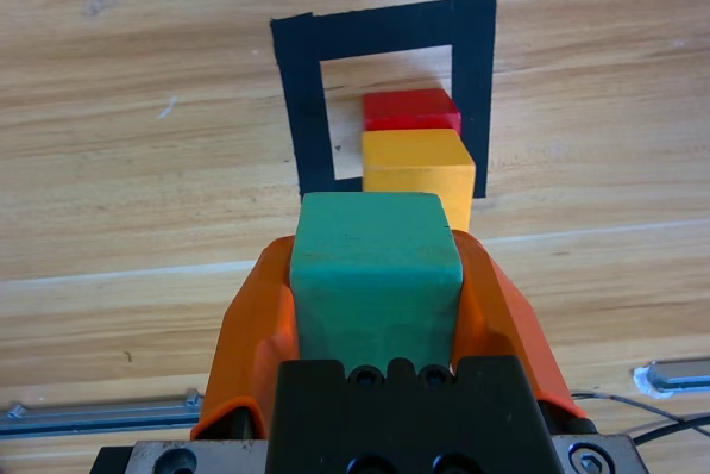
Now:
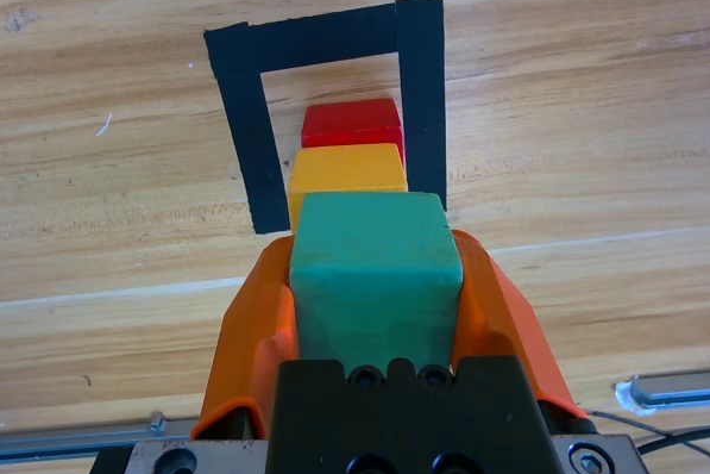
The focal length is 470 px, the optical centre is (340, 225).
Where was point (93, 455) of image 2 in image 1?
[129, 430]
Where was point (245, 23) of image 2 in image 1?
[310, 13]
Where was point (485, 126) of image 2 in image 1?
[528, 117]
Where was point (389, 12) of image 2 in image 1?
[446, 7]
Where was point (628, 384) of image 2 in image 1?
[646, 369]
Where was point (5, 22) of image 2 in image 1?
[83, 6]
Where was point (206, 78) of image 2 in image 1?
[268, 64]
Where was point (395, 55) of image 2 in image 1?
[448, 48]
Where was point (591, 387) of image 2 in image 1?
[611, 371]
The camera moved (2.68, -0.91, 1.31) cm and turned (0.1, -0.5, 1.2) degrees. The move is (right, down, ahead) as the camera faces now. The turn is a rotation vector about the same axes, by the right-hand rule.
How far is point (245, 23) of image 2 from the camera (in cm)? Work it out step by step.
In image 1: (310, 13)
Lens distortion: small
Without the rotation = (310, 13) rotated by (-0.1, 0.5, -1.2) degrees = (310, 15)
Disparity in x = 310 - 245 = 65 px
Pixels from centre = 310 - 340 = -30 px
Depth = (focal length * move right - pixels from centre * move ahead) / disparity = (470 * 2.68 - (-30) * 1.31) / 65 = (1259.6 - (-39.3)) / 65 = 1298.9 / 65 = 20.0 cm
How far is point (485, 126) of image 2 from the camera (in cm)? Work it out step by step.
In image 1: (528, 117)
Lens distortion: small
Without the rotation = (528, 117) rotated by (-0.1, 0.5, -1.2) degrees = (530, 114)
Disparity in x = 530 - 485 = 45 px
Pixels from centre = 530 - 340 = 190 px
Depth = (focal length * move right - pixels from centre * move ahead) / disparity = (470 * 2.68 - 190 * 1.31) / 45 = (1259.6 - 248.9) / 45 = 1010.7 / 45 = 22.5 cm
